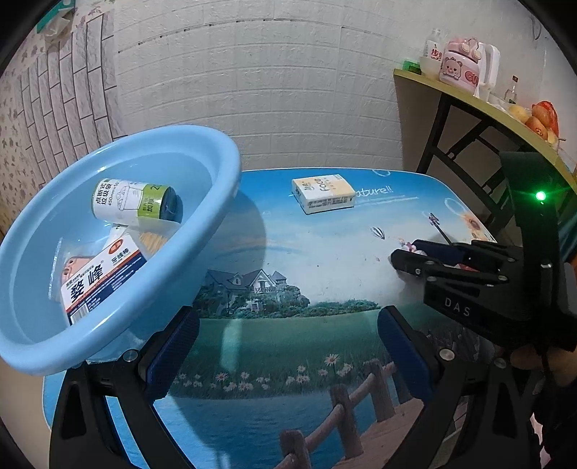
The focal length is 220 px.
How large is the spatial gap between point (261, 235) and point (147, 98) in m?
0.665

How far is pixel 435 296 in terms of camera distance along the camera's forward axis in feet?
0.367

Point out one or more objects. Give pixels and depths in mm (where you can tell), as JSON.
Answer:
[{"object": "bin-bag roll", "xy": [133, 204], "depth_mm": 176}, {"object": "pink pot", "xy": [459, 64]}, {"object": "yellow-topped side table", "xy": [470, 97]}, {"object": "light blue basin", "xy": [224, 187], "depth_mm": 103}, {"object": "printed packet", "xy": [101, 278], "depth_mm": 100}]

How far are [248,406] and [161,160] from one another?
241 mm

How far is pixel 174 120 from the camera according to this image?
578 mm

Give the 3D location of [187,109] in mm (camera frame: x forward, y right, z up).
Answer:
(564, -312, 396)

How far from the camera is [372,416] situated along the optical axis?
0.101 m

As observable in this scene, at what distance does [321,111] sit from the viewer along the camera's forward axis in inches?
25.23

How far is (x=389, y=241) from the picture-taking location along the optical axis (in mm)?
221

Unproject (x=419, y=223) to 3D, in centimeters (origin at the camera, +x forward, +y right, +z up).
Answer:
(24.9, 16.8, 1.6)

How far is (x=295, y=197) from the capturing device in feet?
0.877

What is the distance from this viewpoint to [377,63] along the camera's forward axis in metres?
0.516

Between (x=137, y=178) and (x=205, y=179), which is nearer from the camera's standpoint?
(x=205, y=179)

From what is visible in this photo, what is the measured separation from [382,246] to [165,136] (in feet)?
0.842

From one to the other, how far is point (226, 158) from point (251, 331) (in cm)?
11.8

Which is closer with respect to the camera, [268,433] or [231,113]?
[268,433]

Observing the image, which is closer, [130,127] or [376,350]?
[376,350]

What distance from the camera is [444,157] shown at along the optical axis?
578 mm
